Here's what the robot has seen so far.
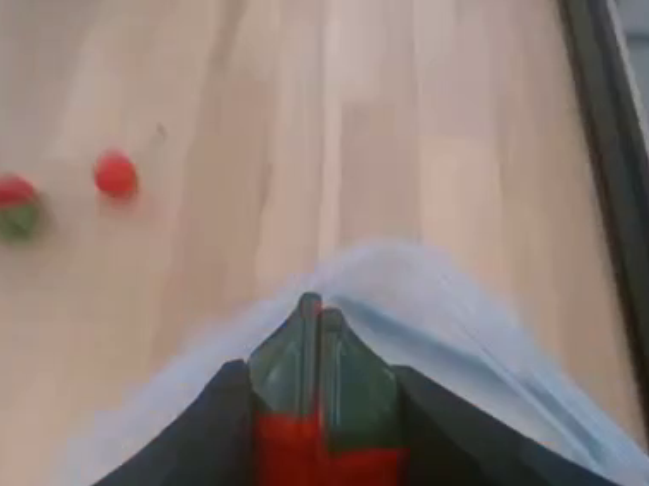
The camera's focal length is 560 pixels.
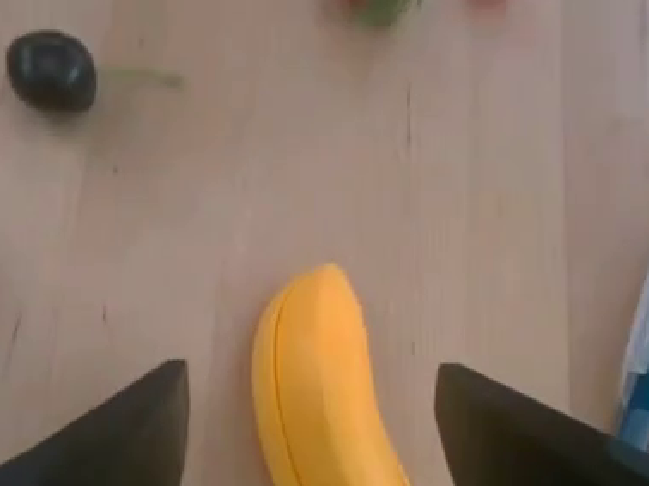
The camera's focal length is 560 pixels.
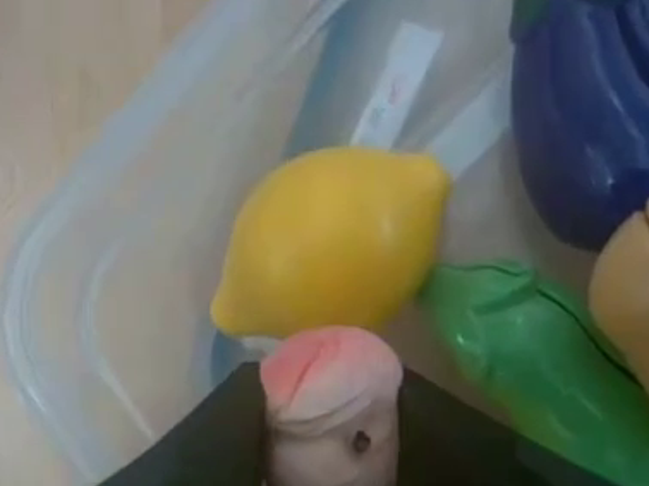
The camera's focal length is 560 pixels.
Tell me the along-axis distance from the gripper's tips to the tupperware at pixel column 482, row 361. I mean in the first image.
approx. 151 millimetres
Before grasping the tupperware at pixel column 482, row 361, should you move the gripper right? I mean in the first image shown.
yes
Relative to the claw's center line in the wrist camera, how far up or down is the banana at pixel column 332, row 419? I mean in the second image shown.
down by 27 millimetres
